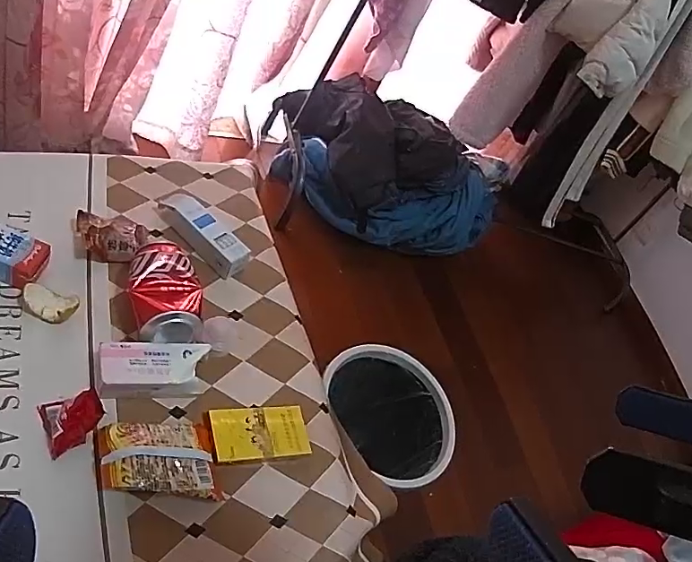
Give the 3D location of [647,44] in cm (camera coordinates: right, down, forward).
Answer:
(68.7, -53.7, 102.2)

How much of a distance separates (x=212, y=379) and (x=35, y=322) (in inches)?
7.76

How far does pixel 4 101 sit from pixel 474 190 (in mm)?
1185

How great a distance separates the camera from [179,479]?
17.61 inches

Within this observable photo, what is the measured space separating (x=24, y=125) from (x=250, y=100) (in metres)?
0.63

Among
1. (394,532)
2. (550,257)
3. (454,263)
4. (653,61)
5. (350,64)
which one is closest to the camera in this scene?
(394,532)

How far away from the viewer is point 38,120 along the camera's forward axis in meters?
1.08

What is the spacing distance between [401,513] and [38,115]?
1172 mm

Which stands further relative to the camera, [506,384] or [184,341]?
[506,384]

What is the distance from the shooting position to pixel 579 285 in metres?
2.00

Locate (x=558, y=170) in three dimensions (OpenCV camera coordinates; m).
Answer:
(0.581, -0.305, 1.405)

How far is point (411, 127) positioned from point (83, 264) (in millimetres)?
1037

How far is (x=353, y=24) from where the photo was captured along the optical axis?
4.019ft

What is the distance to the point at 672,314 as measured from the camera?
1942 mm

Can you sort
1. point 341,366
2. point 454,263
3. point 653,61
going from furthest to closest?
point 454,263 > point 653,61 > point 341,366

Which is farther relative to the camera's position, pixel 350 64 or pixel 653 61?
pixel 350 64

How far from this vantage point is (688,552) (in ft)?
1.83

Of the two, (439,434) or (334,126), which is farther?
(334,126)

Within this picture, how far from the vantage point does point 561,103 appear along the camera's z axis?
157.2cm

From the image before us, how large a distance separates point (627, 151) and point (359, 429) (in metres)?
1.20

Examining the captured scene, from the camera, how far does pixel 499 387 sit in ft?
4.69

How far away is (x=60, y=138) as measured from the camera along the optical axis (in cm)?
115.6

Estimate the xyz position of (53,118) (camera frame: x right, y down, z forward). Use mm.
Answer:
(-654, -394, 1107)
